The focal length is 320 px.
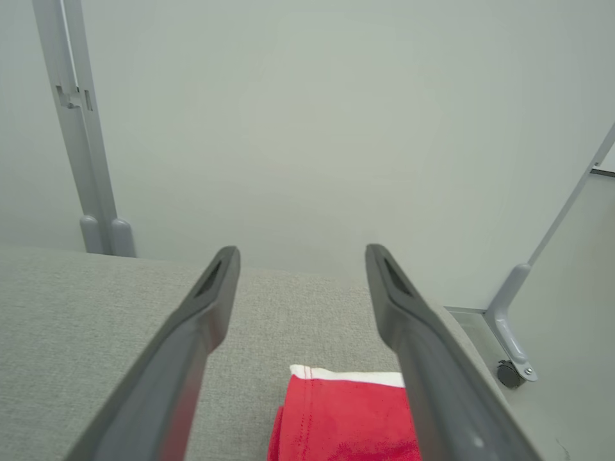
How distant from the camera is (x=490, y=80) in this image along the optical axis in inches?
22.21

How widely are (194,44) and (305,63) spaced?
0.187 meters

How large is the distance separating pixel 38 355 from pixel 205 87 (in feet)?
1.516

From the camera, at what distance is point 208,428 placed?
23.6 cm

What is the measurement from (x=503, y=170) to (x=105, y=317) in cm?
72.4

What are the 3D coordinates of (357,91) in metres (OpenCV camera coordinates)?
(0.087, -0.245, 0.559)

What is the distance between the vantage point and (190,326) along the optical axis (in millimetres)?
77

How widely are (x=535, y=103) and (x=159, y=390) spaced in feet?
2.430

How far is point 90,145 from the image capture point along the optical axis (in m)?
0.584

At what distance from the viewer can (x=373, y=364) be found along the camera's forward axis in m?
0.319

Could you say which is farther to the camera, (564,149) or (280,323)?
(564,149)

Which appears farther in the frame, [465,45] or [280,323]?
[465,45]

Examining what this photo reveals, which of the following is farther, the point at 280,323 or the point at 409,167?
the point at 409,167

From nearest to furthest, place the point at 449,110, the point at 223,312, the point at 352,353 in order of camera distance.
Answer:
the point at 223,312 → the point at 352,353 → the point at 449,110

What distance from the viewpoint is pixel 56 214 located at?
25.93 inches

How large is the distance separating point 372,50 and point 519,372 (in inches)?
29.52

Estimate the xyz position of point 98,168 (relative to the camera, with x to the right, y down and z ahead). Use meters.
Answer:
(-0.421, -0.126, 0.608)

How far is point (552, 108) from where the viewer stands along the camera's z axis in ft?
1.956

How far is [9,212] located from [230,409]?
0.743 metres

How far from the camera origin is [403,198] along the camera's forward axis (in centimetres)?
67.7

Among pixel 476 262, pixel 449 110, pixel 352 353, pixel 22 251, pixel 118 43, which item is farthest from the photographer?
pixel 476 262

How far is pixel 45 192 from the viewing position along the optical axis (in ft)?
2.065

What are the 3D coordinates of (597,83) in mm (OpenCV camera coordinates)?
(525, -267, 577)
